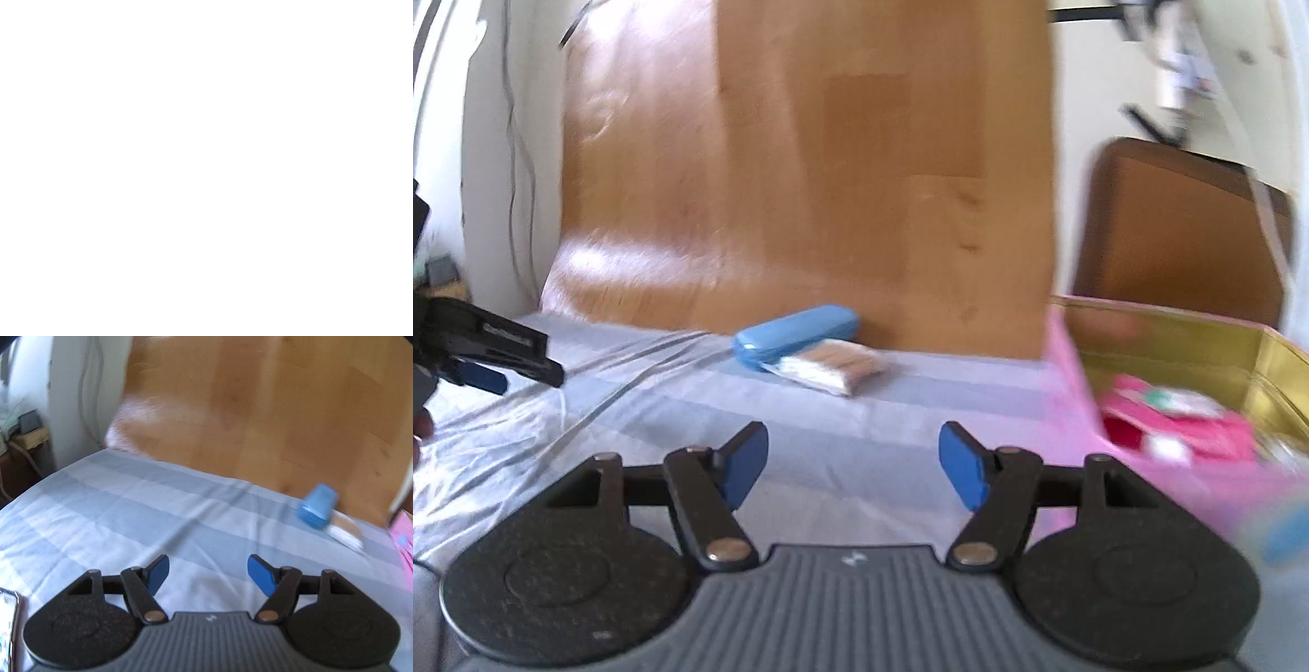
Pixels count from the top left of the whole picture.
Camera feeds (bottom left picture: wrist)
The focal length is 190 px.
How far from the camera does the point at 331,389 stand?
10.37 inches

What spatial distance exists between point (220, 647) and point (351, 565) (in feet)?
0.89

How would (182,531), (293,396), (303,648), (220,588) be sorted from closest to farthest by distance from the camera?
(303,648) → (220,588) → (182,531) → (293,396)

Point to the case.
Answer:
(317,505)

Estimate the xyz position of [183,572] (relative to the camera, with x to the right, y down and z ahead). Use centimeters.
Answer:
(-2.7, 5.7, 18.1)

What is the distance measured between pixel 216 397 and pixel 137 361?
0.22 m

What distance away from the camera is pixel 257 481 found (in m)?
0.39

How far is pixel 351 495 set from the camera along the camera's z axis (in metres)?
0.37

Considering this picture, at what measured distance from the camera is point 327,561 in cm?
22.2

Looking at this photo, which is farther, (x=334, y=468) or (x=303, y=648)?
(x=334, y=468)

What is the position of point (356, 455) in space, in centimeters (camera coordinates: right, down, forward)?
(32.2, -12.9, 32.4)

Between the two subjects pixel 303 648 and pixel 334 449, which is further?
pixel 334 449

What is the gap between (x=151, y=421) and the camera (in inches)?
15.02

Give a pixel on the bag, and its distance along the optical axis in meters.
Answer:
(343,530), 0.256 meters

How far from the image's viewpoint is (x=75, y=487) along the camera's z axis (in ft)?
0.81

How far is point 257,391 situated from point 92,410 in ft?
1.41

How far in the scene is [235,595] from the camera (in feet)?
0.56

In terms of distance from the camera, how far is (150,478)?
304mm

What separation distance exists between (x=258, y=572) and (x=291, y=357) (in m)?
0.38
